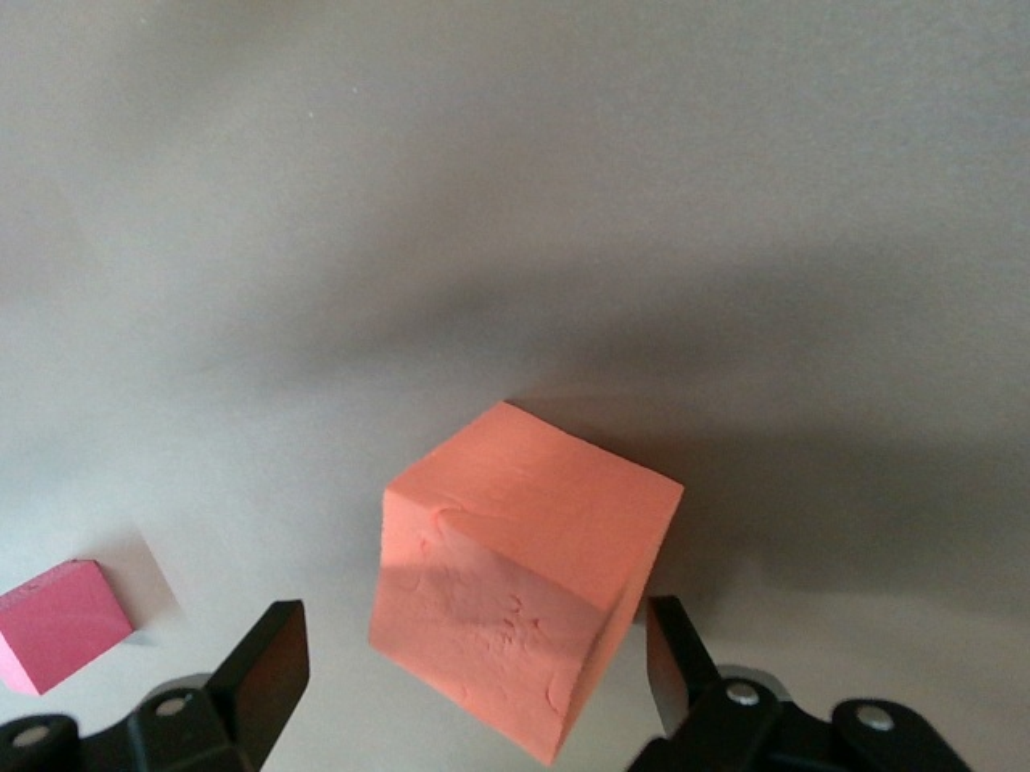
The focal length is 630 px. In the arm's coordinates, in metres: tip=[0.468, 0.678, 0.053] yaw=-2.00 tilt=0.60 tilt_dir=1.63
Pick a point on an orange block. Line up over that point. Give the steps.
Orange block: at (515, 597)
Where the gripper would land: (478, 615)
Error right in the image ~ 0.024 m
Error up in the image ~ 0.031 m
Image right, in the arm's axes = (cos(yaw), sin(yaw)) = (cos(-2.00), sin(-2.00)) = (-0.416, -0.909)
Image up, in the arm's axes = (-sin(yaw), cos(yaw)) = (0.909, -0.416)
Move = error right * image right + error up * image up = 0.024 * (-0.416, -0.909) + 0.031 * (0.909, -0.416) = (0.018, -0.035) m
Goal = tip + move = (0.468, 0.678) + (0.018, -0.035) = (0.486, 0.643) m
Distance to move = sqrt(0.018**2 + (-0.035)**2) = 0.039 m
Lined up to begin with (within 0.02 m)? 0.039 >= 0.02, so no
